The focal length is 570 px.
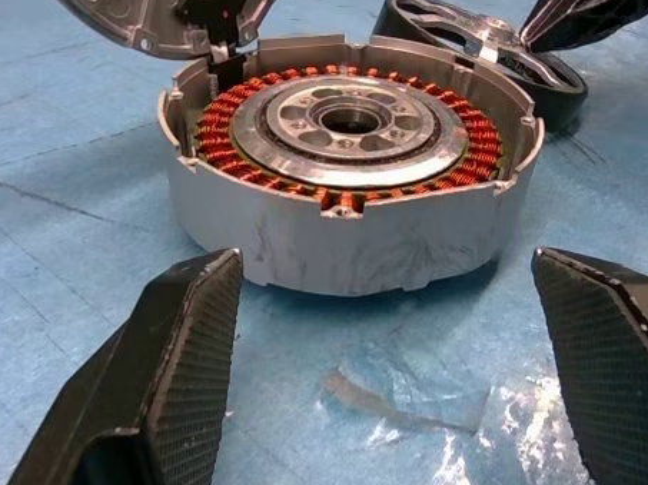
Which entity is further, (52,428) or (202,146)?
(202,146)

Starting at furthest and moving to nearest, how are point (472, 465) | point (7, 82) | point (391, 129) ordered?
point (7, 82)
point (391, 129)
point (472, 465)

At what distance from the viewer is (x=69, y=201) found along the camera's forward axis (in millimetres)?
159

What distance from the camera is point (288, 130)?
0.460 ft

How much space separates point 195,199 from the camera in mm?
123

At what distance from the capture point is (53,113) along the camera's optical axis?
0.198 m

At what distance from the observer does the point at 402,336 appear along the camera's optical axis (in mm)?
125

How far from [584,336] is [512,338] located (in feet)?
0.122

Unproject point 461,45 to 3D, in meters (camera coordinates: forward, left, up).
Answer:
(0.208, -0.052, 0.075)

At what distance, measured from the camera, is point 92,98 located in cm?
20.9

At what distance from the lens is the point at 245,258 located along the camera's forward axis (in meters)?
0.122

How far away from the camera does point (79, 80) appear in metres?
0.220

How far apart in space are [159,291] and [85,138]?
0.122 meters

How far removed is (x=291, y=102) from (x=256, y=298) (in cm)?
5.5

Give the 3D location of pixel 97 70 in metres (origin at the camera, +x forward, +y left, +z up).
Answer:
(0.228, 0.092, 0.070)

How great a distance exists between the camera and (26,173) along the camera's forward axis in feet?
0.550

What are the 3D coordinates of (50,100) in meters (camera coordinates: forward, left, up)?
(0.205, 0.100, 0.052)

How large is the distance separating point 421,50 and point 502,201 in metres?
0.075

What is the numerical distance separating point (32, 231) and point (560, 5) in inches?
7.56

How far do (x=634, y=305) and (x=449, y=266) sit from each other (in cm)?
5.3

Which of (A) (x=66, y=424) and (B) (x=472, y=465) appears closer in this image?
(A) (x=66, y=424)

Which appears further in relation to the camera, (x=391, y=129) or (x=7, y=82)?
(x=7, y=82)

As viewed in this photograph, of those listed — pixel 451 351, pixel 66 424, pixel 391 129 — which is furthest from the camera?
pixel 391 129
